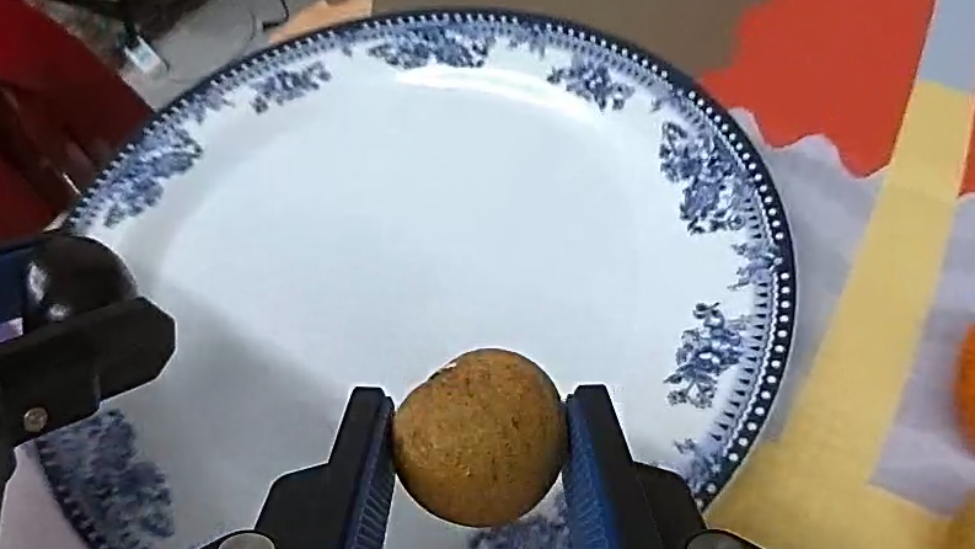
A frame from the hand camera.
Input: Seen from in front of a backlit sign showing this photo, does the round brown fruit near (x=482, y=438) appear to the right or left of the dark purple plum? Answer in JSON.
Output: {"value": "right"}
Input: If the round brown fruit near (x=482, y=438) started tipping sideways toward the dark purple plum, which side of the round brown fruit near (x=482, y=438), right or left as the camera sees it, would need a brace? Answer in JSON.
Output: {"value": "left"}
Input: In a y-up frame laid over the photo, is the y component of the offset vector from the dark purple plum toward the round brown fruit near (x=482, y=438) positive or negative? Answer in JSON.
Output: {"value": "negative"}
